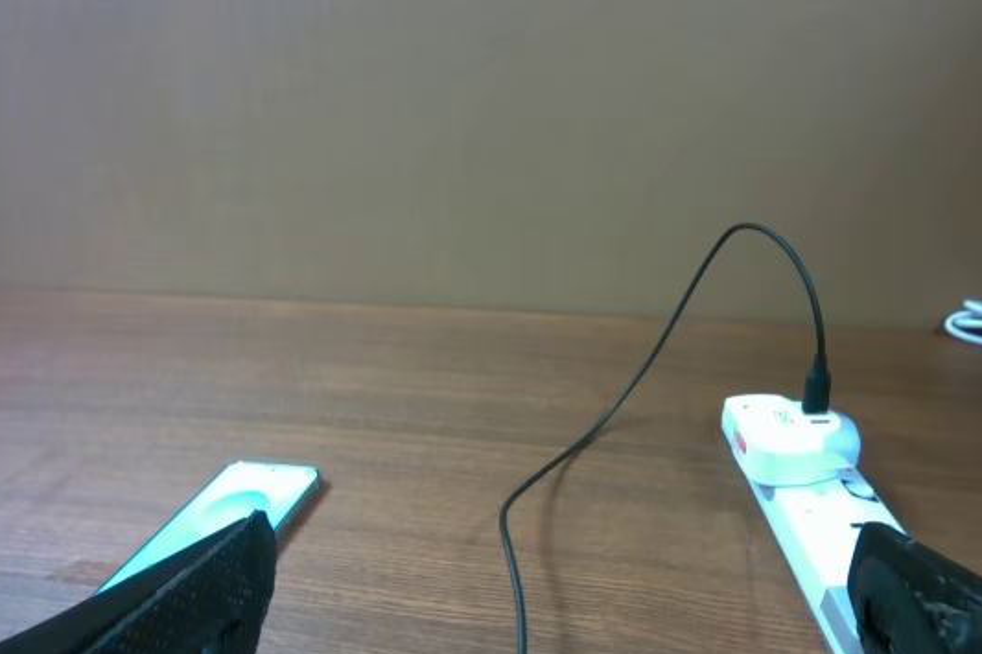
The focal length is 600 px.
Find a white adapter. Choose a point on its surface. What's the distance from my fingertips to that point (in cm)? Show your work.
Where the fingertips would meet: at (562, 548), depth ≈ 9.5 cm
White adapter: at (796, 448), depth ≈ 34.5 cm
Forward = object depth - fingertip depth = 34.5 - 9.5 = 25.0 cm
Right of the fingertips ≈ 13.5 cm
Down from the fingertips ≈ 3.4 cm
Total distance = sqrt(forward^2 + right^2 + down^2) = sqrt(25.0^2 + 13.5^2 + 3.4^2) = 28.6 cm
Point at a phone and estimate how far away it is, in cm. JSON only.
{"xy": [268, 487], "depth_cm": 37.5}
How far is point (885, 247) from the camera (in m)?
0.589
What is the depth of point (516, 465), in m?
0.413
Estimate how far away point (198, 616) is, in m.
0.076
